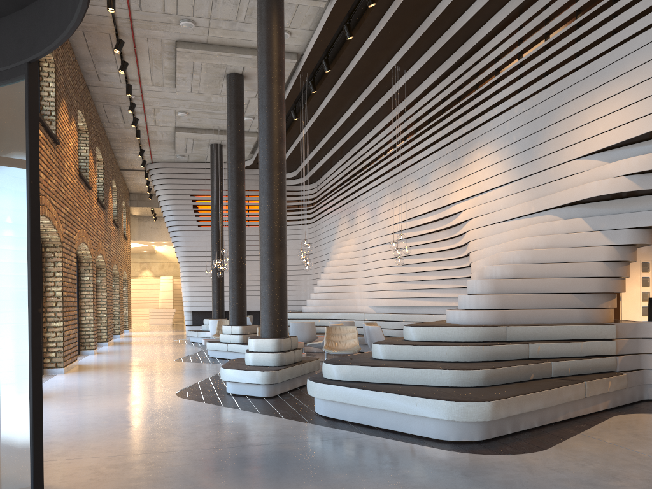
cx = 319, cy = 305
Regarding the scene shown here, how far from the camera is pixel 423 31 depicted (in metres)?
9.18

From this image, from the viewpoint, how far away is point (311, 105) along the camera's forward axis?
535 inches

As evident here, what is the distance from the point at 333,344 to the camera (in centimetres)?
980

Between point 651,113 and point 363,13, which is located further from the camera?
point 363,13

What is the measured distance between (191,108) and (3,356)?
40.9 feet

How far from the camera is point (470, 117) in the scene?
9109 millimetres

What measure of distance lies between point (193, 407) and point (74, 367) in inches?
205

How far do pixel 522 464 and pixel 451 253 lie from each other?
7.02 m

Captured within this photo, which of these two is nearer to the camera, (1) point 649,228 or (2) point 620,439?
(2) point 620,439

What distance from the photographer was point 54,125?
9237 millimetres

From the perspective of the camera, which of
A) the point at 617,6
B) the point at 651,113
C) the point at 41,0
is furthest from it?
the point at 617,6

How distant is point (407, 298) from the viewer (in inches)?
486

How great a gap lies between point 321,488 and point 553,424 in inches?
112

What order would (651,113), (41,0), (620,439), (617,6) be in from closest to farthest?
(41,0)
(620,439)
(651,113)
(617,6)

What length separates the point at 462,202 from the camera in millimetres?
9460

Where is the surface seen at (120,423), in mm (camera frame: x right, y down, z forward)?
(-1987, 1174, 5593)

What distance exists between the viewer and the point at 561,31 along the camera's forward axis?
699 centimetres

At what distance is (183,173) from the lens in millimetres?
19767

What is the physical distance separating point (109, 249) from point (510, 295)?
1345 centimetres

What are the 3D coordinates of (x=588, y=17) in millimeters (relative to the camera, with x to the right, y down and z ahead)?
(3167, -3394, 6621)

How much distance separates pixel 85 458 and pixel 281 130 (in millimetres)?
4974

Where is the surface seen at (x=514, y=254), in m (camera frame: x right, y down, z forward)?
(2.40, -0.63, 6.91)

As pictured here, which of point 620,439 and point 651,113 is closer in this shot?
point 620,439
